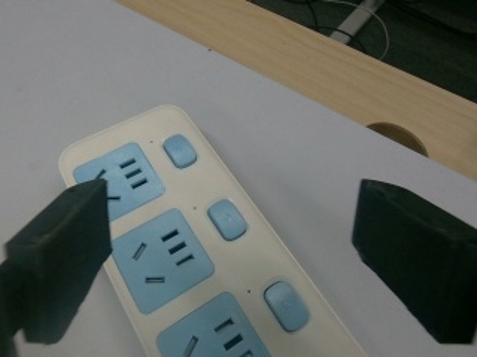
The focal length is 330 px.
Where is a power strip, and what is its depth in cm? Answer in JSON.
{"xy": [221, 298], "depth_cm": 12.7}
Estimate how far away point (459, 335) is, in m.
0.066
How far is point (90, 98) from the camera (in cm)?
21.6
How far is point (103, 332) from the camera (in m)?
0.147
